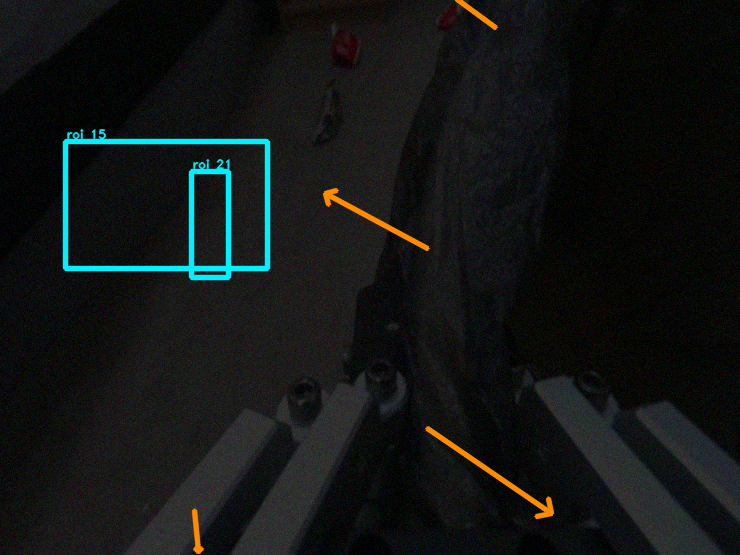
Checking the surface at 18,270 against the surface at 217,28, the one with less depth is the surface at 18,270.
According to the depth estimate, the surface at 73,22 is 578mm from the camera.
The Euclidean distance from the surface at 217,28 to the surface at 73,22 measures 462mm.
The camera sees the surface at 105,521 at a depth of 505mm.
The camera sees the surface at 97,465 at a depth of 550mm.
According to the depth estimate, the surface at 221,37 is 1016mm from the camera.
